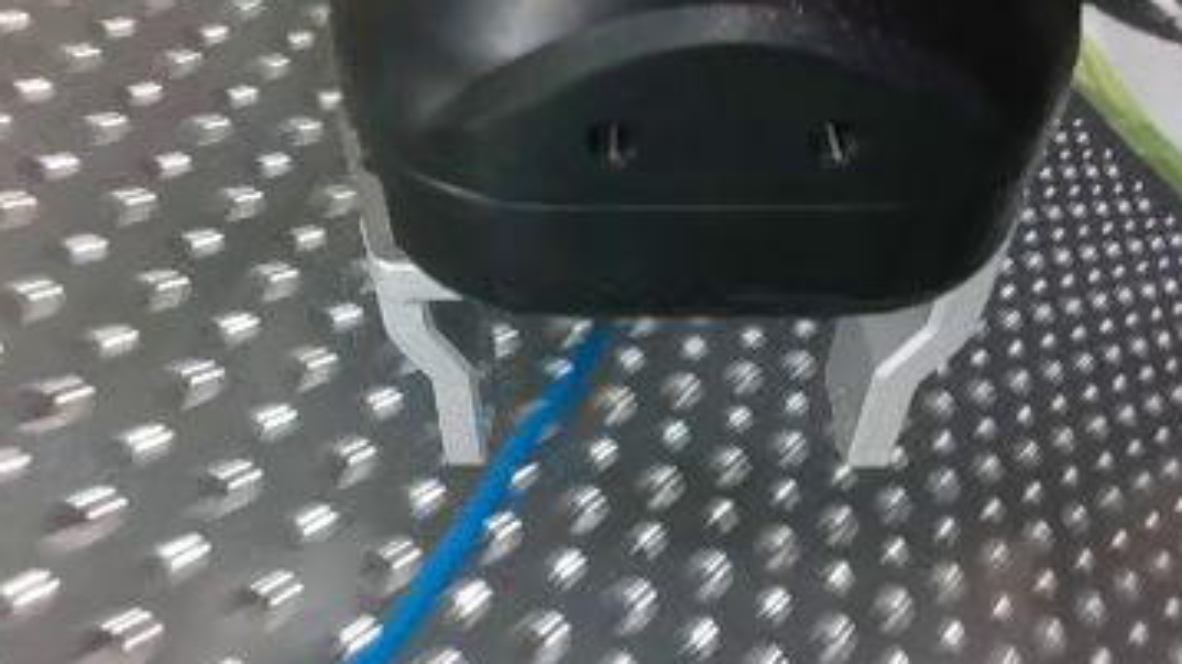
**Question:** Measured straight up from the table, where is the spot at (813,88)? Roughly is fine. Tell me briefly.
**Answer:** It's 11 cm up.

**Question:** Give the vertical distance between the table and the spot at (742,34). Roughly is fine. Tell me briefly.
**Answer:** Its height is 11 cm.

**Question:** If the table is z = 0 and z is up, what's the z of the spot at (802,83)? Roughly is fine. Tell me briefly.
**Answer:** It's 11 cm up.

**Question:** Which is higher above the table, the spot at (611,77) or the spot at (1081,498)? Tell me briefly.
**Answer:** The spot at (611,77) is higher.

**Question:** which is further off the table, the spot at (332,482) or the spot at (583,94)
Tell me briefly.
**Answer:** The spot at (583,94) is higher.

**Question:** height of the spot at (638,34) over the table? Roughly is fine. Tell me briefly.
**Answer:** Its height is 11 cm.

